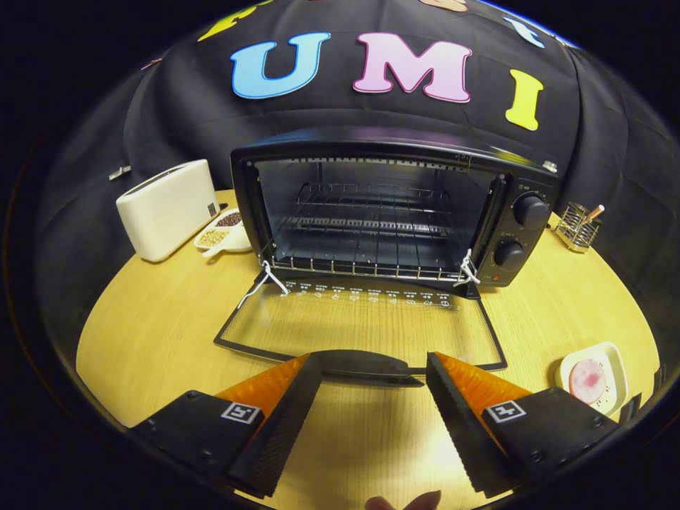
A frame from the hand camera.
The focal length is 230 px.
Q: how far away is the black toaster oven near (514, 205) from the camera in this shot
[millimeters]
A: Somewhere near 180 mm.
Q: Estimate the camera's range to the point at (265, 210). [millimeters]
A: About 255 mm from the camera.
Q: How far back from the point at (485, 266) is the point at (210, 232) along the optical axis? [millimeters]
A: The point at (210, 232) is farther by 187 mm.
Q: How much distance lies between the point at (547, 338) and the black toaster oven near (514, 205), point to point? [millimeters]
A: They're about 204 mm apart.
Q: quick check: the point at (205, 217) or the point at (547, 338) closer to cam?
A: Closer: the point at (547, 338)
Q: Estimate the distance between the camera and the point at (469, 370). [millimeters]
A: Roughly 99 mm from the viewpoint.
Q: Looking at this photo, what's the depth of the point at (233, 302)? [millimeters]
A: Estimated at 289 mm.
